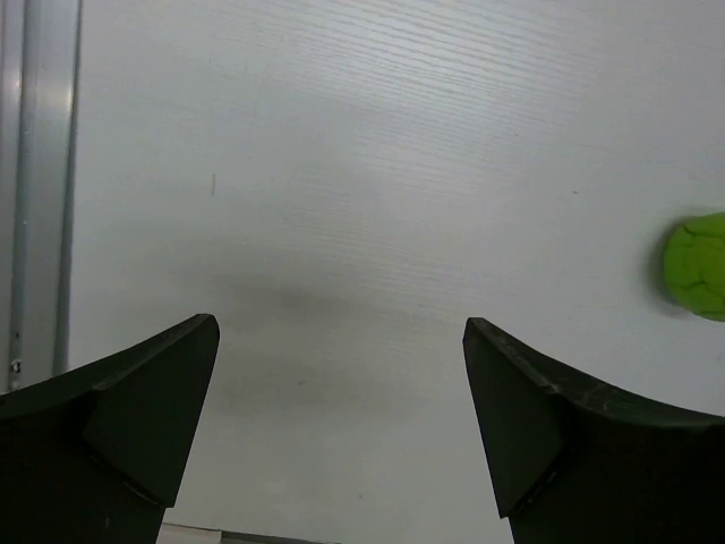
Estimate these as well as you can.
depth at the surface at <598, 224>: 285 mm
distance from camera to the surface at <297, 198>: 268 mm
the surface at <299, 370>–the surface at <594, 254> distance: 209 mm
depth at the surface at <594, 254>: 290 mm
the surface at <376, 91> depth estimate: 254 mm
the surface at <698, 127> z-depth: 271 mm
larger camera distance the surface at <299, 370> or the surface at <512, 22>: the surface at <299, 370>
